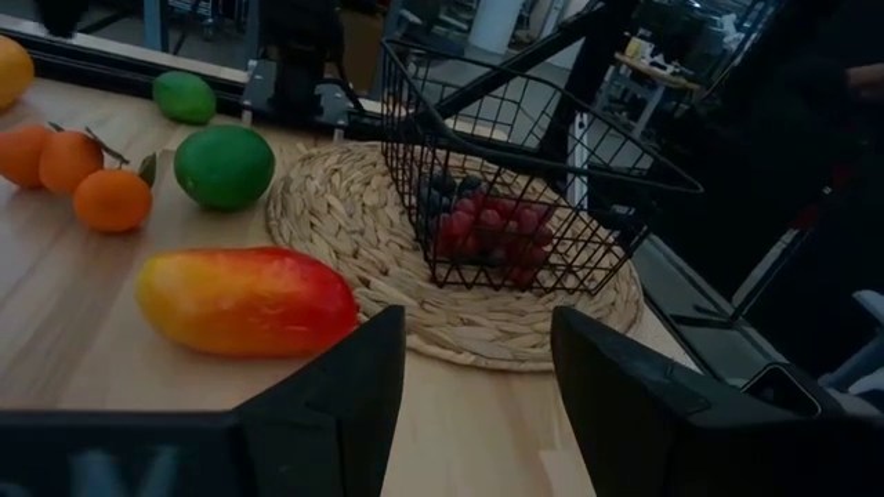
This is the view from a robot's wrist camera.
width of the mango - 6.2 cm
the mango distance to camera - 23.5 cm
